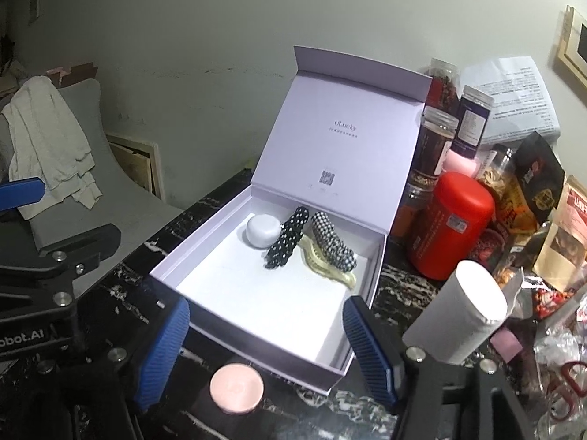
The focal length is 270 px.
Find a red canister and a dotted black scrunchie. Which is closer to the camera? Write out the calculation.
Red canister: pixel (451, 225), depth ≈ 30.7 cm
Dotted black scrunchie: pixel (286, 238), depth ≈ 37.2 cm
Compare the depths: 30.7 < 37.2
Closer: red canister
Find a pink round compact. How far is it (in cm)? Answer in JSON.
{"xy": [237, 389], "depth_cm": 21.9}
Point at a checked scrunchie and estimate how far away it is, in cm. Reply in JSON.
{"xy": [334, 242], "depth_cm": 33.9}
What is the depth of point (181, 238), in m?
0.399
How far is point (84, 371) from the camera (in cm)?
6.3
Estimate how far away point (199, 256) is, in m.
0.350
